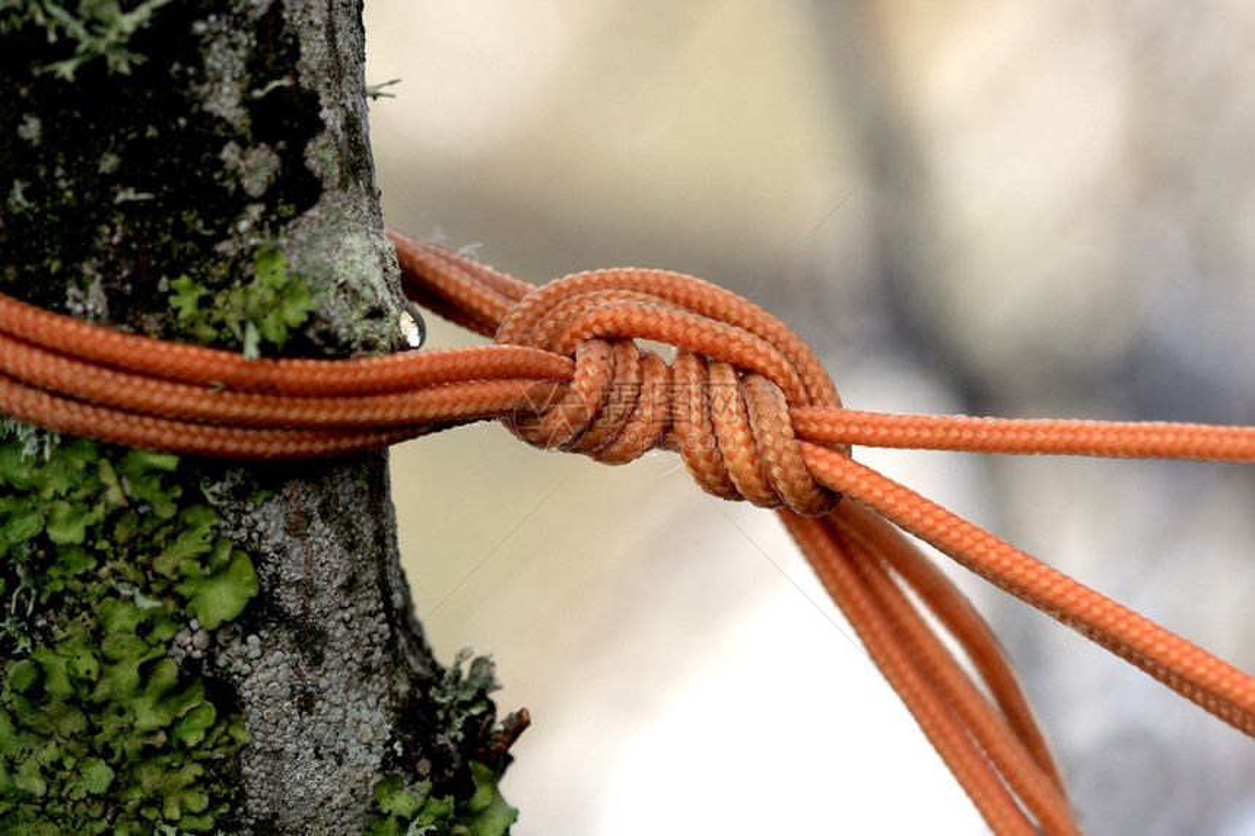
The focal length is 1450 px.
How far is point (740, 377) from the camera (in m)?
0.177
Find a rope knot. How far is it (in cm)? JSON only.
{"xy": [677, 396], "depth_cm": 17.3}
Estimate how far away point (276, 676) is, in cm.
15.6
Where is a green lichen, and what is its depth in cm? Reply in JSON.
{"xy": [245, 307], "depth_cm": 14.5}
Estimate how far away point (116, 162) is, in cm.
14.0
